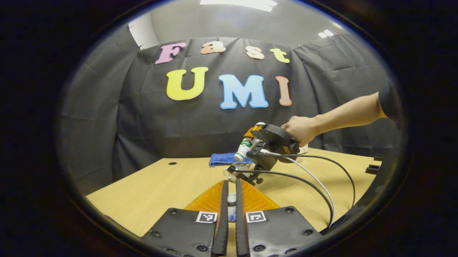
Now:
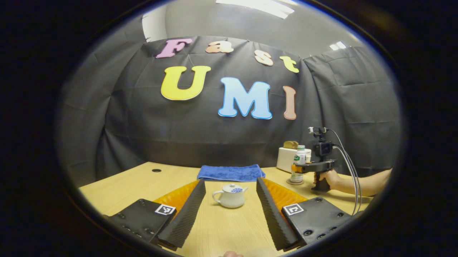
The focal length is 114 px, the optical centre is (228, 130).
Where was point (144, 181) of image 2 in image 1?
[161, 174]
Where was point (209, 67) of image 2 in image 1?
[206, 68]
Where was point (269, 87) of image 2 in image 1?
[263, 79]
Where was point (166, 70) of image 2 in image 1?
[167, 74]
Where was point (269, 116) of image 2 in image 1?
[266, 104]
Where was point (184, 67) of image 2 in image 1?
[184, 70]
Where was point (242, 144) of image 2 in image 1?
[245, 131]
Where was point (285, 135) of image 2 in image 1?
[283, 119]
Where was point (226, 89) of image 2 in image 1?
[225, 85]
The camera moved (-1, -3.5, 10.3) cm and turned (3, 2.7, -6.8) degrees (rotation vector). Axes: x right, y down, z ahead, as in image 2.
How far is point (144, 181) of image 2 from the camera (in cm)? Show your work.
In image 1: (161, 174)
Lens distortion: too large to triangulate
Estimated depth ≈ 36.9 cm
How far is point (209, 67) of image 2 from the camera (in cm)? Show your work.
In image 1: (206, 68)
Lens distortion: too large to triangulate
Estimated depth ≈ 73.7 cm
